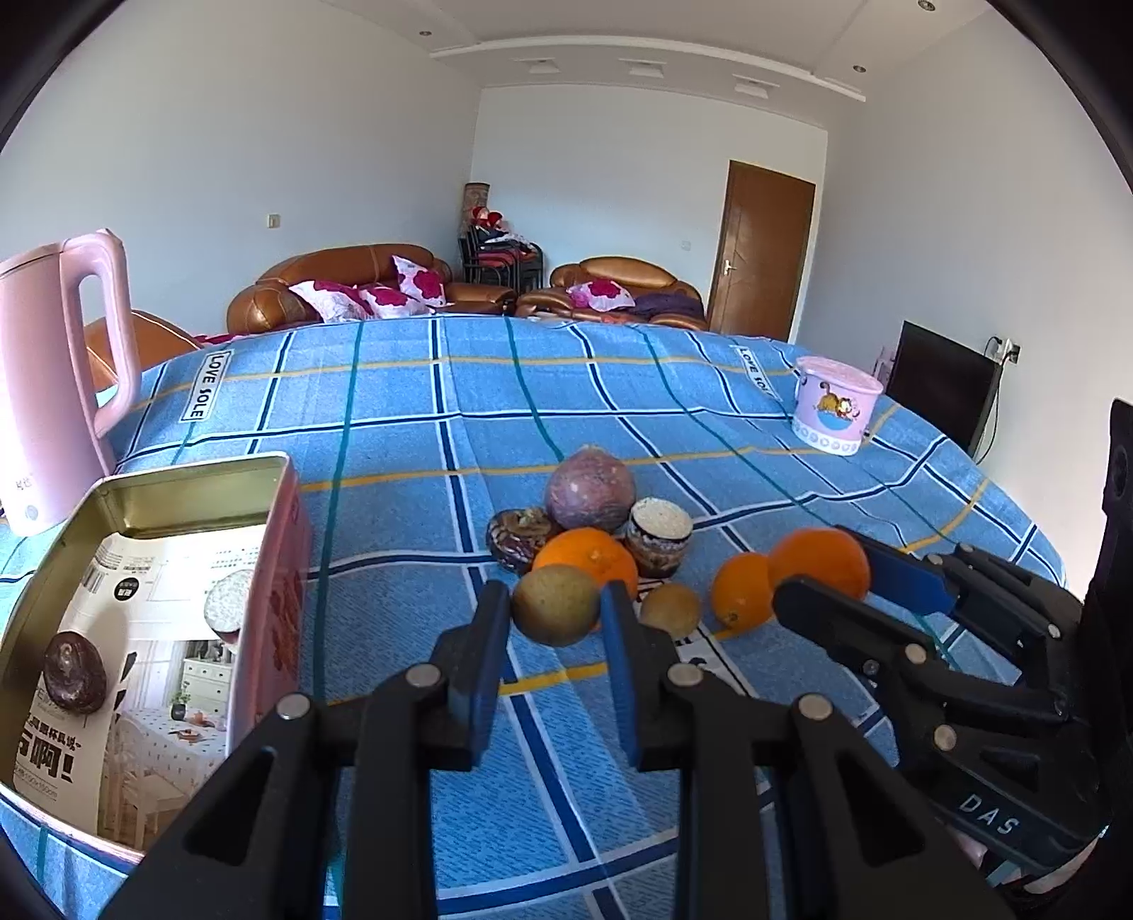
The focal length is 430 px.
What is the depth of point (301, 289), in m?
1.875
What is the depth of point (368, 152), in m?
2.316
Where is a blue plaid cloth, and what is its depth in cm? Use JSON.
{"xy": [462, 410], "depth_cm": 34.4}
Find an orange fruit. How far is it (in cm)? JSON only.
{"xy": [823, 554], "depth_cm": 11.4}
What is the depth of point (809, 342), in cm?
349.3
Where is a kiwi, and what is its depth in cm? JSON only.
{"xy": [556, 599], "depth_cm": 11.8}
